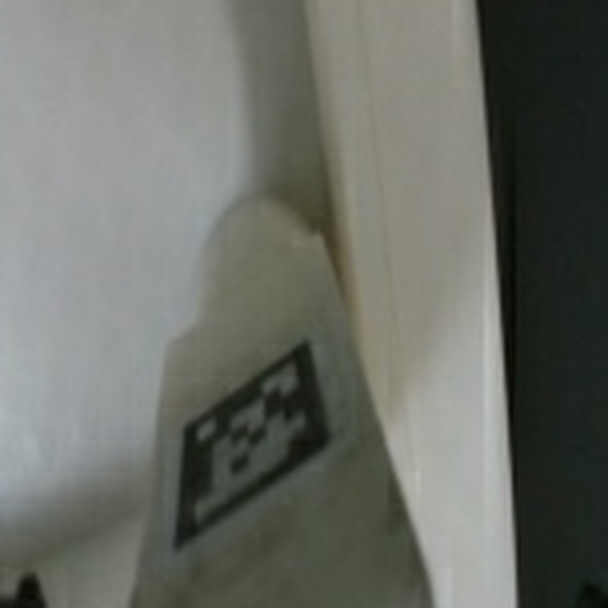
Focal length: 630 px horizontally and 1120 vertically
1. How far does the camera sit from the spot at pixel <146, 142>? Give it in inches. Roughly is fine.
5
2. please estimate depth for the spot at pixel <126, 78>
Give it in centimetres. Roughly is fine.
14
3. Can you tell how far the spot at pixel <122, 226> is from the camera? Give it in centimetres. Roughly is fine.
14
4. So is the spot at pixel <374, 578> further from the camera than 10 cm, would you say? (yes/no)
no
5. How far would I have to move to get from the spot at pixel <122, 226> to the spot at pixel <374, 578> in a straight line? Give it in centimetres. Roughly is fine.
10
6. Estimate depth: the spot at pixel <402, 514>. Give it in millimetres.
66
